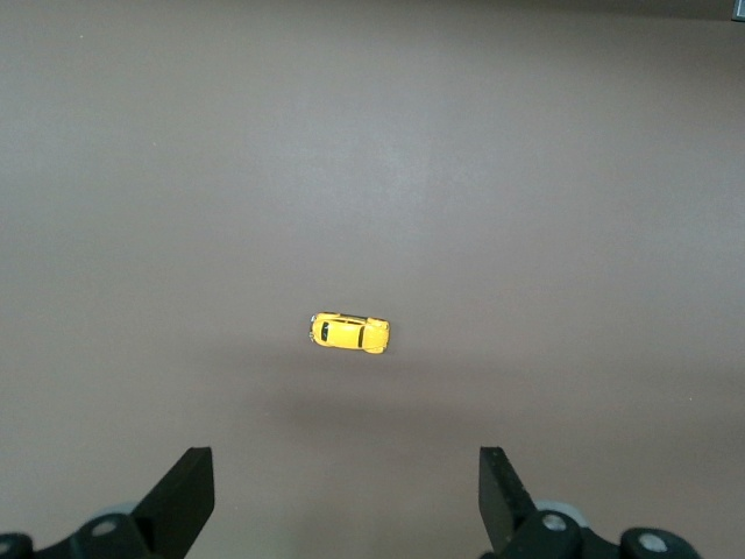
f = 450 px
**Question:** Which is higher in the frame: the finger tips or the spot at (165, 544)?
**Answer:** the finger tips

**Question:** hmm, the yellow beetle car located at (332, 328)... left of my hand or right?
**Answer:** left

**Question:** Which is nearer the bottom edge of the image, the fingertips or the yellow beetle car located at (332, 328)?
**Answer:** the fingertips

